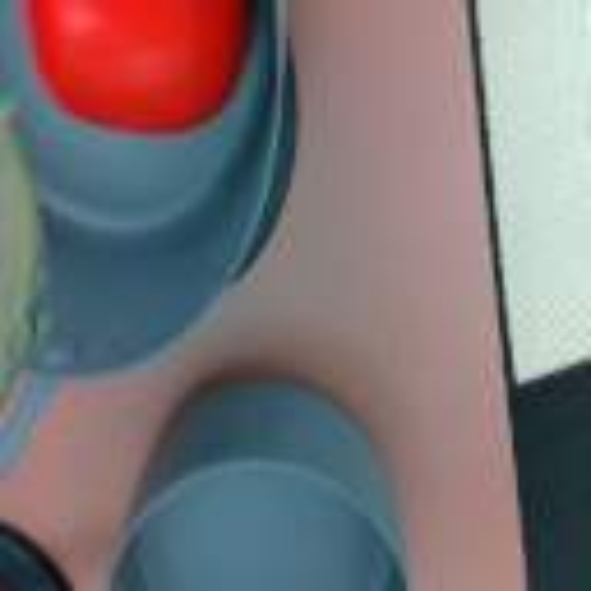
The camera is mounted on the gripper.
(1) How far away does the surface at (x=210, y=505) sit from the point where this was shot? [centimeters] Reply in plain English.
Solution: Somewhere near 30.0 cm.
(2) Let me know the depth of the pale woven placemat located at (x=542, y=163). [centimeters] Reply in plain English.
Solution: Depth: 25.1 cm.
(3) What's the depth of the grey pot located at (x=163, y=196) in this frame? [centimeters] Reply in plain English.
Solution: Looks like 25.4 cm.
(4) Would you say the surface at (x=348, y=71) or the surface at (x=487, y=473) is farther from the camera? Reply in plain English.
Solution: It would be the surface at (x=487, y=473).
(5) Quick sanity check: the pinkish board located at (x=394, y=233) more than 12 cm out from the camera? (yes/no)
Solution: Yes.
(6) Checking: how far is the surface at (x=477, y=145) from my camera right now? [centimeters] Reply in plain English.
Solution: Its depth is about 25.1 cm.
